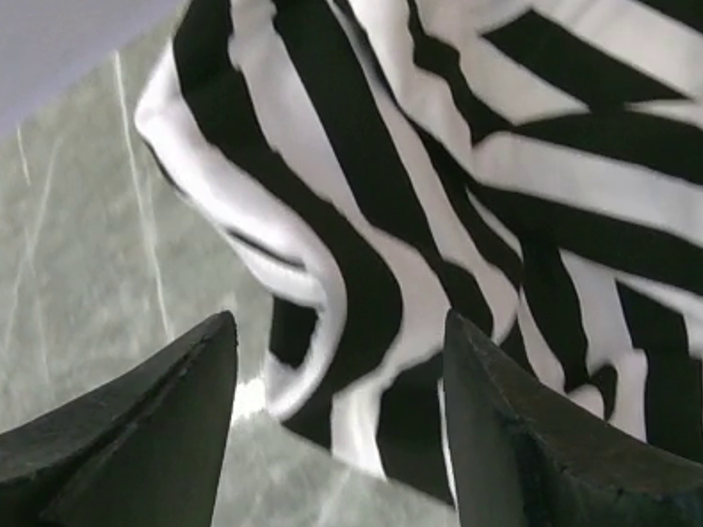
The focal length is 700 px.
### How far back from the lens is point x=173, y=515? Report lengths in metres. A rough figure will do.
~0.10 m

### Tell me the distance from the viewpoint to the striped cloth at x=543, y=89. Report lengths in metres. A rough figure will do.
~0.25 m

### Estimate the real-world distance between the striped cloth at x=543, y=89 and point x=173, y=515. Report lengths in metres. A rough figure will do.
~0.21 m

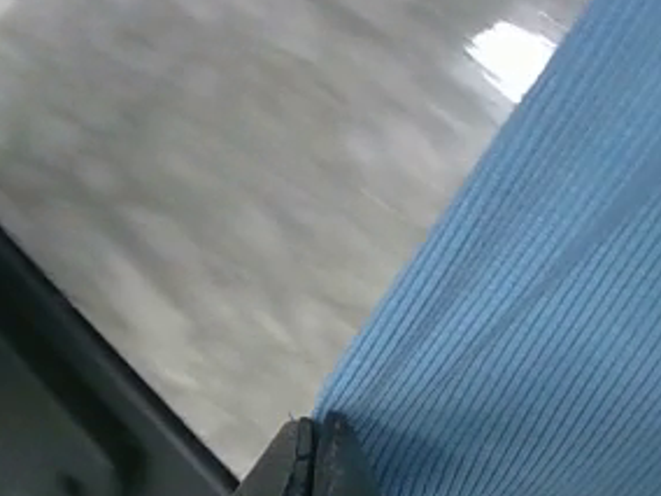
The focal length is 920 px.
### How far back from the lens is point x=24, y=366? Report lengths in metres. A rough figure will do.
~0.21 m

### Tell me the distance from the viewpoint to point x=485, y=329. Report lengths in metres. A rough figure will do.
~0.14 m

### Estimate the real-world distance between point x=445, y=213 and point x=652, y=248. Report lengths in metres. A rough figure will do.
~0.03 m

